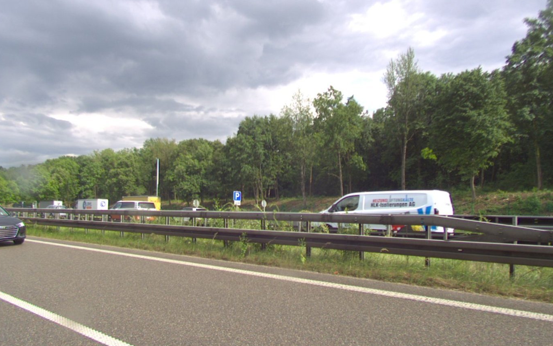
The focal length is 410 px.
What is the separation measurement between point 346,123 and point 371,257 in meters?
42.1

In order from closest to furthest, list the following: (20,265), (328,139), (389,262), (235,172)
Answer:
(389,262) → (20,265) → (328,139) → (235,172)

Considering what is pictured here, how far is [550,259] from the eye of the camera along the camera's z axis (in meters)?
6.21

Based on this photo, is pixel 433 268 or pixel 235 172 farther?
pixel 235 172

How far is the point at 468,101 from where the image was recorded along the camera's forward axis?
3595 centimetres

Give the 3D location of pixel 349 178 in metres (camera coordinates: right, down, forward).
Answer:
(10.63, 0.73, 60.27)

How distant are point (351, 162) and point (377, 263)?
62726mm

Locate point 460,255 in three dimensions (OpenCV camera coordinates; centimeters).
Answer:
(306, 133, 692)

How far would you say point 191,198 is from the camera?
74179 millimetres

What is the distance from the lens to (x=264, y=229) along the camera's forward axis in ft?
33.1

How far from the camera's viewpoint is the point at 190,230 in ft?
36.4

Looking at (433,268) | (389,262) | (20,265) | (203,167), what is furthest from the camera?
(203,167)

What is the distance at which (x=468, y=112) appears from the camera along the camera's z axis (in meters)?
35.5

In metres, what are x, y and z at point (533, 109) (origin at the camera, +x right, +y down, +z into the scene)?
(22.42, -5.36, 37.43)

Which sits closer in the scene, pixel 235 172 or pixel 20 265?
pixel 20 265

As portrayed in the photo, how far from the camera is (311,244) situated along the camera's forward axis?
8.72 meters

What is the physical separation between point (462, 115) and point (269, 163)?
38802 millimetres

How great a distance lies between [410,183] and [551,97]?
21.5 meters

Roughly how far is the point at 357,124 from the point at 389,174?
17913 millimetres

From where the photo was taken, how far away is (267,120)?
235ft

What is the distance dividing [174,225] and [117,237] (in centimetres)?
220

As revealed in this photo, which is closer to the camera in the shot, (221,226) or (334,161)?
(221,226)

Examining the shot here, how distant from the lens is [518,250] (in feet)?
21.0
